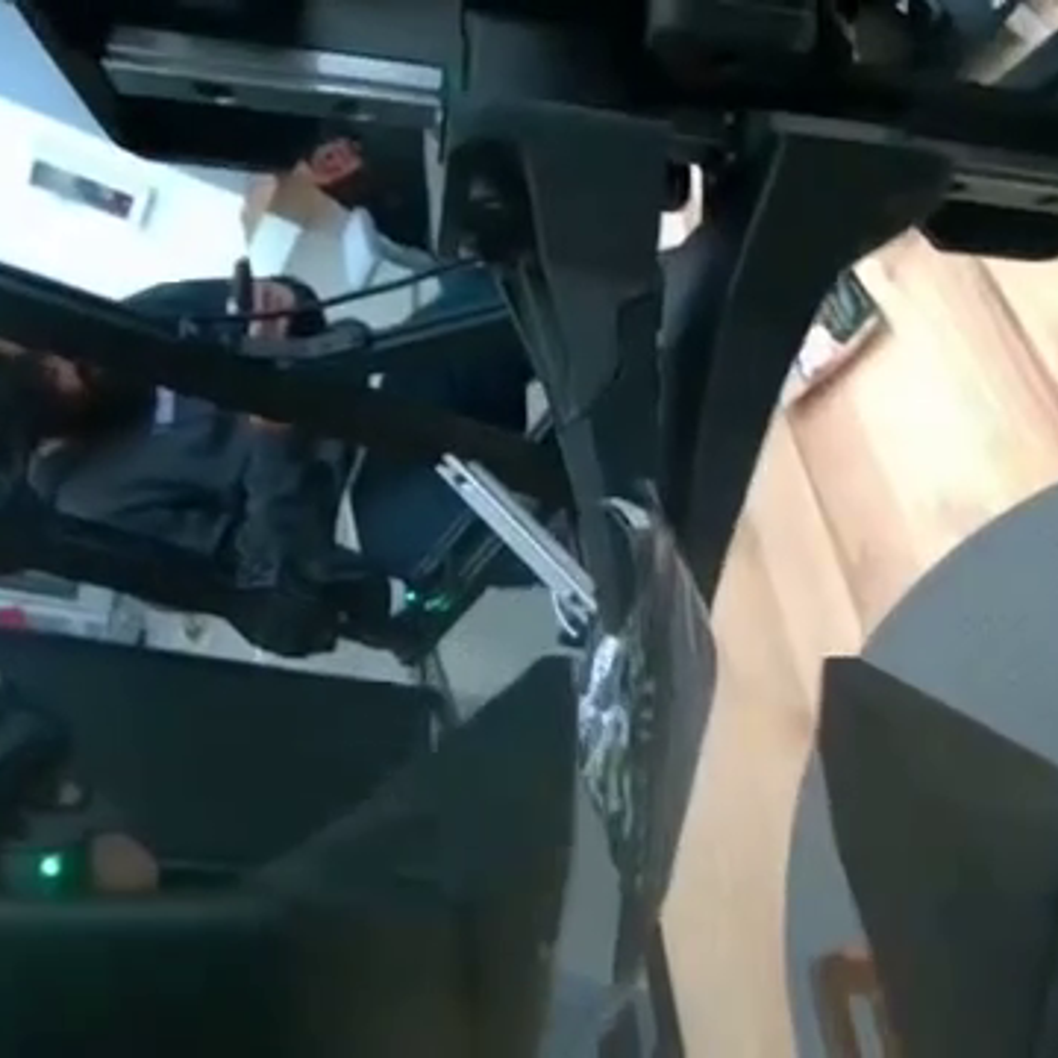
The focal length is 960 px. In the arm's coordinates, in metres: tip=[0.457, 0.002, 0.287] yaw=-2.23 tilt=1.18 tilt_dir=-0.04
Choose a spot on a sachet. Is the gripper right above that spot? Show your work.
Sachet: pixel (633, 692)
Where the gripper would land: (709, 697)
Offset right in the image ~ -0.004 m
Offset up in the image ~ 0.001 m
Image right, in the arm's axes = (cos(yaw), sin(yaw)) = (cos(-2.23), sin(-2.23)) = (-0.612, -0.790)
Image up, in the arm's axes = (-sin(yaw), cos(yaw)) = (0.790, -0.612)
Move = offset right * image right + offset up * image up = -0.004 * (-0.612, -0.790) + 0.001 * (0.790, -0.612) = (0.003, 0.003) m
Goal = tip + move = (0.457, 0.002) + (0.003, 0.003) = (0.460, 0.005) m
Length of the move = sqrt(0.003**2 + 0.003**2) = 0.004 m
Lined up (within 0.02 m)? 0.004 < 0.02, so yes
